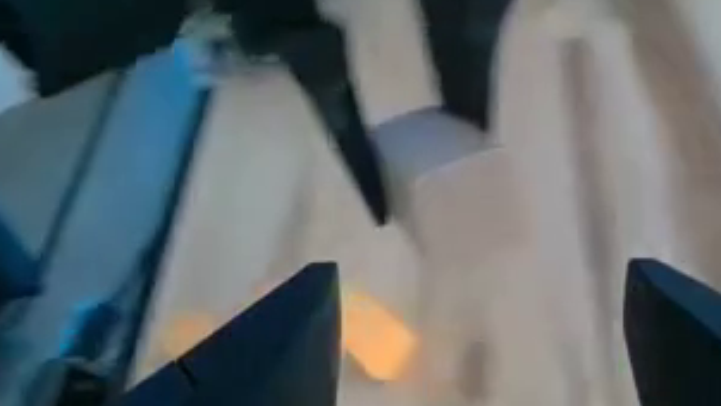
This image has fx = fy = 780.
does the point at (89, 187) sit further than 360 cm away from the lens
No.
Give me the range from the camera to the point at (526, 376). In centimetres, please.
38.0 cm.
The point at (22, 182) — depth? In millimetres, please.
Looks like 2863 mm.
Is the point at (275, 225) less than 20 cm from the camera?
No.
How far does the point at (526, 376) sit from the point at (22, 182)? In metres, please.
roughly 2.802 m
